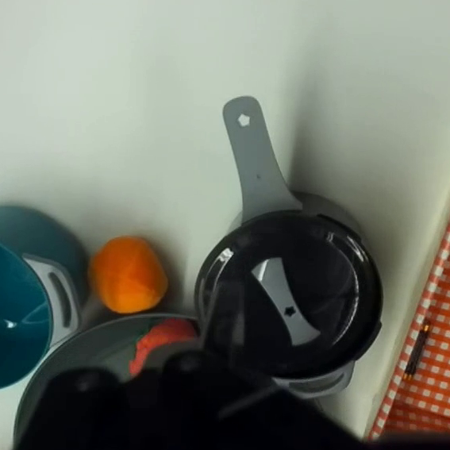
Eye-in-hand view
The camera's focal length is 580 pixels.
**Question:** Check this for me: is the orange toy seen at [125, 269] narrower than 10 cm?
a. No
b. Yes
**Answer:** b.

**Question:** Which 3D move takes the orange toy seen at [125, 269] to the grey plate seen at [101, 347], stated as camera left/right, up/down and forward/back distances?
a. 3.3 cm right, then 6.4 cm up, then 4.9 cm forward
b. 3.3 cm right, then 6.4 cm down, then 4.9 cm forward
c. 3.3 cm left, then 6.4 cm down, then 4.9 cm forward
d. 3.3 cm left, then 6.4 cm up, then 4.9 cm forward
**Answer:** c.

